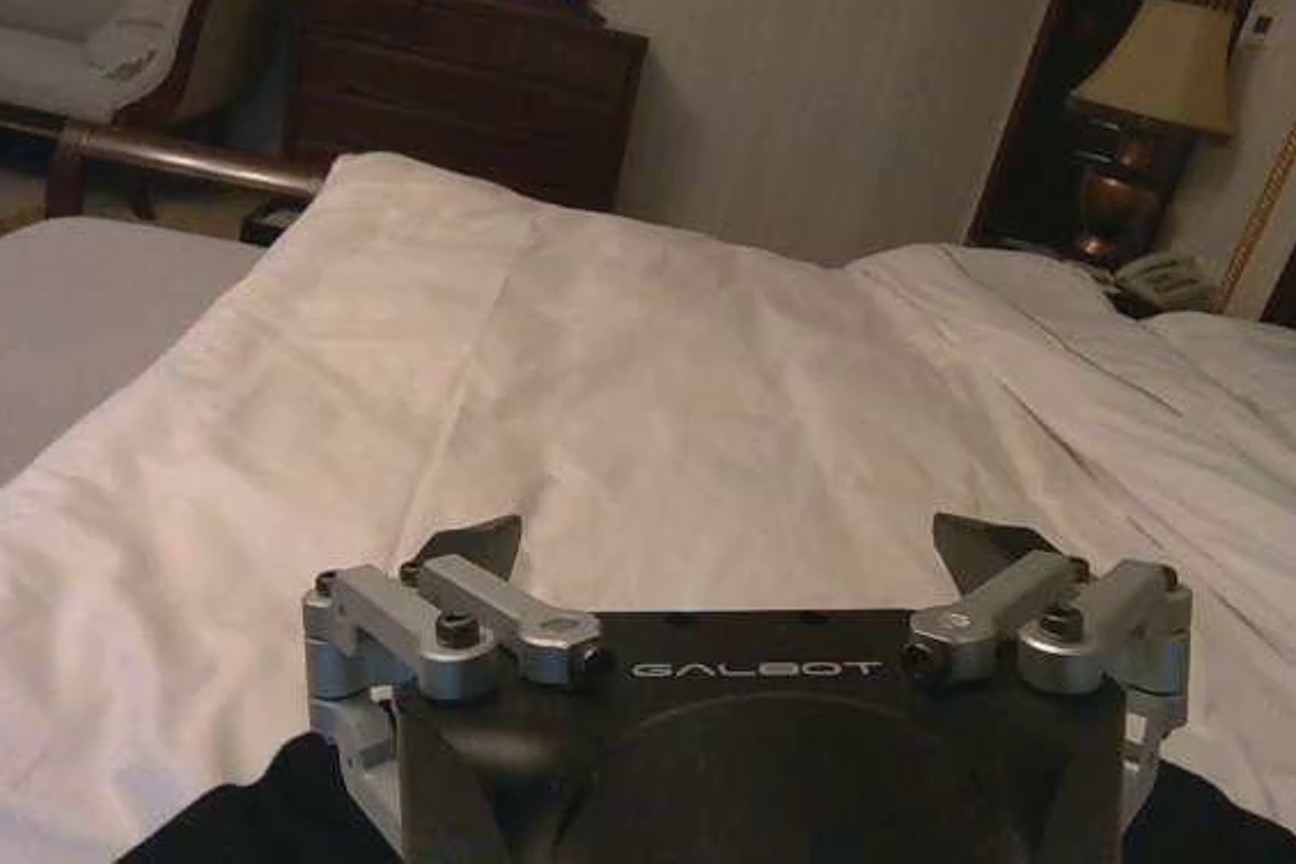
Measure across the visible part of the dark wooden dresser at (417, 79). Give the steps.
Physical size ≈ 111.1 cm
Endpoints: (295, 58), (629, 118)
Apparent size = √((629 − 295)² + (118 − 58)²) = 339 px
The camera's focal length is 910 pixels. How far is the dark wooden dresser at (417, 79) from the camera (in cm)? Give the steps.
Distance from the camera = focal length × physical size ÷ apparent size = 910 × 111.1 ÷ 339 = 298.2 cm
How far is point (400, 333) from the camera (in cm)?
100.3
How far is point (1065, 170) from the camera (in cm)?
347.6
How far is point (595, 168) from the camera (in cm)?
316.7
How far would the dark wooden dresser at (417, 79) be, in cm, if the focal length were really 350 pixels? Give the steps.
Distance from the camera = focal length × physical size ÷ apparent size = 350 × 111.1 ÷ 339 = 114.7 cm
